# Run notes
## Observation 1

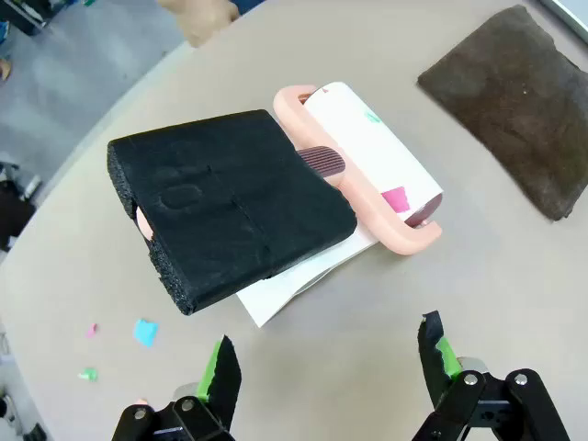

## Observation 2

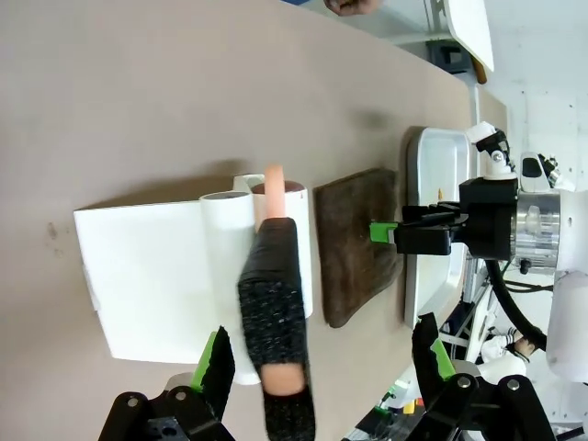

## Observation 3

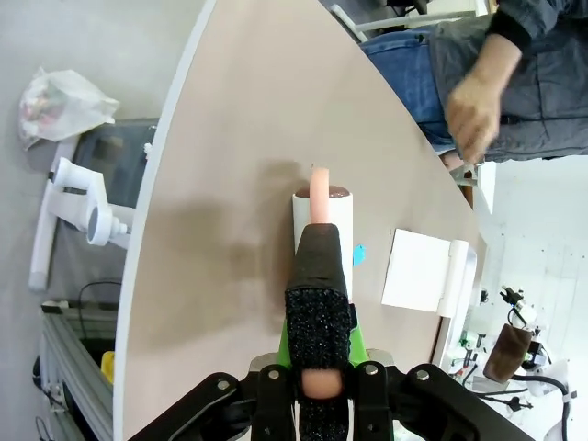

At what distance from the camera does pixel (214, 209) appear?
Roughly 7.9 in
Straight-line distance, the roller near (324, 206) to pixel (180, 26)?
Roughly 44.8 in
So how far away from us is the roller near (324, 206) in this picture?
Roughly 7.7 in
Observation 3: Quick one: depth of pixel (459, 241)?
Roughly 16.6 in
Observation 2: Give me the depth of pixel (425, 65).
Roughly 20.3 in
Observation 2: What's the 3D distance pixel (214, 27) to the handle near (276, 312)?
Roughly 8.7 in
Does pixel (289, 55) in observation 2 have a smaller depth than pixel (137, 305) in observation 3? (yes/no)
No
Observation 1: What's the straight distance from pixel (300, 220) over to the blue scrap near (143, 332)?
Roughly 8.0 in
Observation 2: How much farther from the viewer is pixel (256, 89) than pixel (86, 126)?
Roughly 3.6 in
